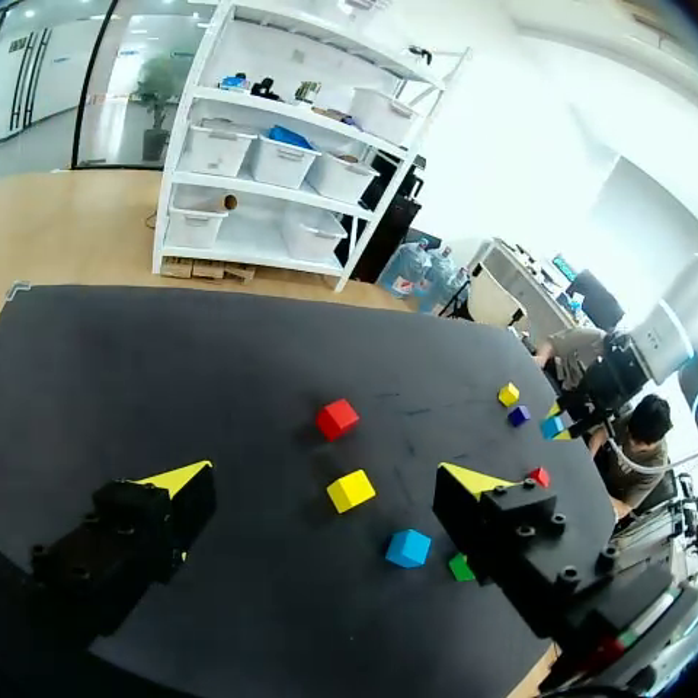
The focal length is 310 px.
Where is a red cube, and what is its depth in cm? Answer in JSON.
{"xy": [336, 418], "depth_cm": 31.8}
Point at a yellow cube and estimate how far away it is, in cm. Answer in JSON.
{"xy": [349, 490], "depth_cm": 26.6}
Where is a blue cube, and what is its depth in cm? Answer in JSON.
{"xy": [407, 548], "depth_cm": 24.2}
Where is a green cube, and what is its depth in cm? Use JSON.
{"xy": [460, 567], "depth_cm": 25.5}
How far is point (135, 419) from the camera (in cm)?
25.3
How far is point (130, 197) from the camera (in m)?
1.808
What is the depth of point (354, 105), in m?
1.190
